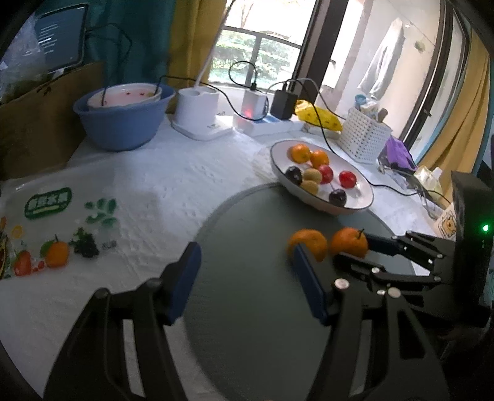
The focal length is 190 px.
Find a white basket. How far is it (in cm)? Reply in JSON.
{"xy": [364, 137], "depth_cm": 35.9}
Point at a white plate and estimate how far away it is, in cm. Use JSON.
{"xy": [359, 196], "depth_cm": 26.5}
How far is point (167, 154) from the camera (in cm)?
25.8
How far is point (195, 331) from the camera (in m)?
0.113
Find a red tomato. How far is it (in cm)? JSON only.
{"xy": [326, 171], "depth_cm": 26.2}
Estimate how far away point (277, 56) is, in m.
1.602
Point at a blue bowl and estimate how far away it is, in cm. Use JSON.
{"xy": [119, 128], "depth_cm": 19.3}
